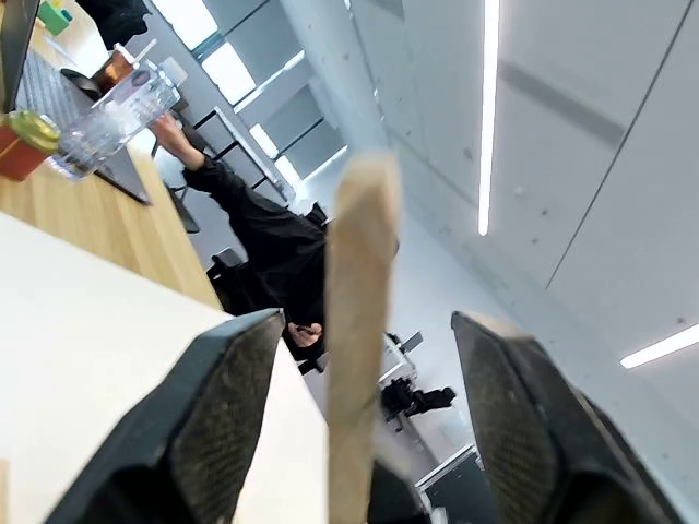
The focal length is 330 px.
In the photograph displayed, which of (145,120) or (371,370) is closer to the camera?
(371,370)

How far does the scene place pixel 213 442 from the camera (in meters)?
0.063

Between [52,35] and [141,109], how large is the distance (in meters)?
0.596

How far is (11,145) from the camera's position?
13.82 inches

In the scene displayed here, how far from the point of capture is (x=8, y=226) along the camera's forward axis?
314mm

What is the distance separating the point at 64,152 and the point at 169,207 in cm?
25.9

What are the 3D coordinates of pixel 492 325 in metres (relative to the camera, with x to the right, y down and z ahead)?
(0.031, 0.009, 0.077)

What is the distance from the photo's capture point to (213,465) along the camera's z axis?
0.064 metres

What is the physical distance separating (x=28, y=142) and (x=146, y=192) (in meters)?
0.298

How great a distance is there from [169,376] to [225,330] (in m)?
0.015

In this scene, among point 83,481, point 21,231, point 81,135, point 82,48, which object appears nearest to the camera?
point 83,481

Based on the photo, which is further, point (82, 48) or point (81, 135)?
point (82, 48)

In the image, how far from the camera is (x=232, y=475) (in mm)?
72

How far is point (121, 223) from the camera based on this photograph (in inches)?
20.12

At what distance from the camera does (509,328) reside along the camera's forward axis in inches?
3.00

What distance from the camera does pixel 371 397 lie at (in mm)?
91

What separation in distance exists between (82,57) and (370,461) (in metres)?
1.227

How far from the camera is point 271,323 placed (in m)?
0.092

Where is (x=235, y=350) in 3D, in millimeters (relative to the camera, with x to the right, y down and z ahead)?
(-26, 14, 70)

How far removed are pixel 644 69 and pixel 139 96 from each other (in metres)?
2.034

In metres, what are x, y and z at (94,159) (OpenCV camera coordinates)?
(-0.389, -0.187, 0.487)

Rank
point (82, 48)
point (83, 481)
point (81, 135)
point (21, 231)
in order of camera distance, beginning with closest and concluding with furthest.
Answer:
point (83, 481) → point (21, 231) → point (81, 135) → point (82, 48)

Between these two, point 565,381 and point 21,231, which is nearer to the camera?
point 565,381
